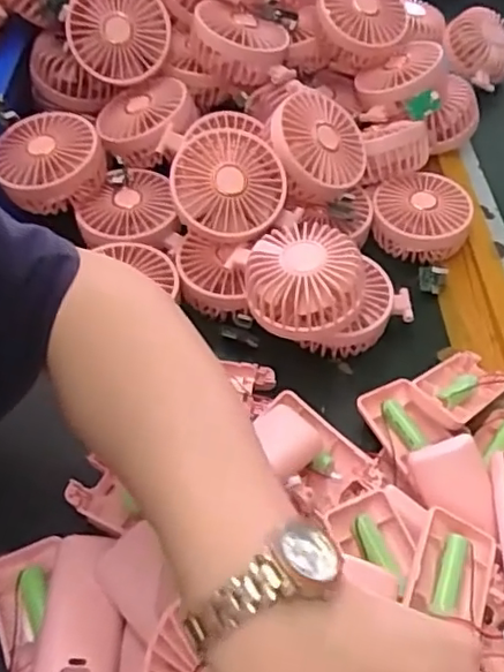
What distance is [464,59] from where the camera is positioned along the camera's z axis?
28.25 inches

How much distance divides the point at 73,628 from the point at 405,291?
1.102 ft

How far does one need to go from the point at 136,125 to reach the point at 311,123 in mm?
156

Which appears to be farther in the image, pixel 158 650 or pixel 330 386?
pixel 330 386

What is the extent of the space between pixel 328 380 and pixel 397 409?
7.1cm

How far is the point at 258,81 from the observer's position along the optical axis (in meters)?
0.60

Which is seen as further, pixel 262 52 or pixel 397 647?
pixel 262 52

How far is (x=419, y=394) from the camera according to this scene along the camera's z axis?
46.2cm

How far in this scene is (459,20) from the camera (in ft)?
2.37

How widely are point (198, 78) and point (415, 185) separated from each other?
22.4 cm

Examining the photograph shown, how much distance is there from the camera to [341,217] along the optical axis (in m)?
0.56

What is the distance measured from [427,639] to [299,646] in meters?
0.05

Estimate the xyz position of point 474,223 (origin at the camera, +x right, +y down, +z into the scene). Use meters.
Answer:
(0.207, -0.105, 0.595)

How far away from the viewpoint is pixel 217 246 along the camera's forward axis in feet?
1.73

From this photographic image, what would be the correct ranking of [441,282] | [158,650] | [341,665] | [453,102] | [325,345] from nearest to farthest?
[341,665] < [158,650] < [325,345] < [441,282] < [453,102]

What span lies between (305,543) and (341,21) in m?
0.52

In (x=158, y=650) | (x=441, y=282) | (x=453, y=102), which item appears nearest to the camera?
(x=158, y=650)

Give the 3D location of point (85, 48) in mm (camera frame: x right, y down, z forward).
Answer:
(-144, -250, 575)

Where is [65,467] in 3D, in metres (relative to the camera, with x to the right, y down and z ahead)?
(-0.181, 0.128, 0.668)

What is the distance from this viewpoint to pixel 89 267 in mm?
349

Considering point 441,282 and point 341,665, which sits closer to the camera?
point 341,665

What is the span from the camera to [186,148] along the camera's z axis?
0.51m

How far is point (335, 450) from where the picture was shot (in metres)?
0.44
